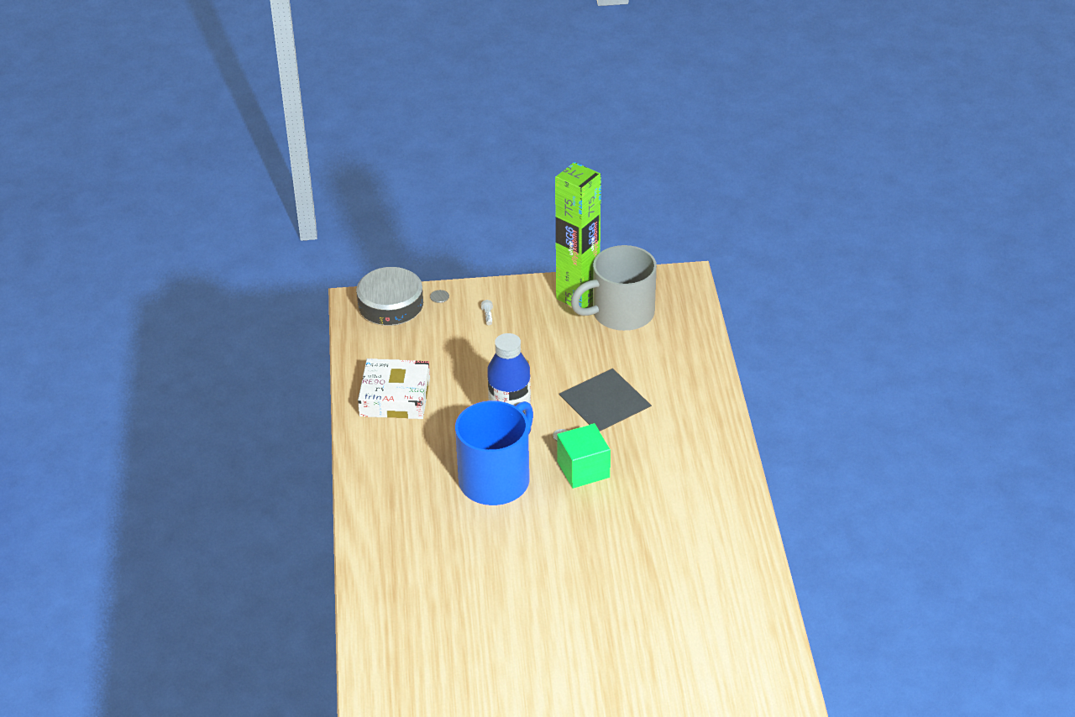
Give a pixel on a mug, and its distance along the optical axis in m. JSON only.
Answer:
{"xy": [497, 466], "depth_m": 2.111}

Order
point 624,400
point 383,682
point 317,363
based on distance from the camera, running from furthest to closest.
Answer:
1. point 317,363
2. point 624,400
3. point 383,682

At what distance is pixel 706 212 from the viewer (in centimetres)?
399.0

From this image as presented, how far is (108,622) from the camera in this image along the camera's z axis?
124.73 inches

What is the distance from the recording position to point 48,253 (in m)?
3.919

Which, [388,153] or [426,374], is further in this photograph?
[388,153]

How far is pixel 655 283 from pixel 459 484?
393 mm

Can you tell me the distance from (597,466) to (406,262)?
178.2cm

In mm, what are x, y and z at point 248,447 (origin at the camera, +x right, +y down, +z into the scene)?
(-542, 166, 3479)

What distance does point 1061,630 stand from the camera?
10.254ft

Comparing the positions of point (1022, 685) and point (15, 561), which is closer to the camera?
point (1022, 685)

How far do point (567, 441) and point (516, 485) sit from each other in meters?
0.080

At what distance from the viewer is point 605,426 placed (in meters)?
2.246

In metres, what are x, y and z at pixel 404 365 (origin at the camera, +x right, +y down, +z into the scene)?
(-0.164, 0.009, 2.292)

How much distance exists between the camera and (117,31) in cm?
456.2

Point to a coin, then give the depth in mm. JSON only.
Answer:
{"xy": [439, 296], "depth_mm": 2430}

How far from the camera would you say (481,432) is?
2.183 m

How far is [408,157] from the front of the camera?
4156 millimetres

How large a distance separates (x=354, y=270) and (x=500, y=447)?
171.7 centimetres
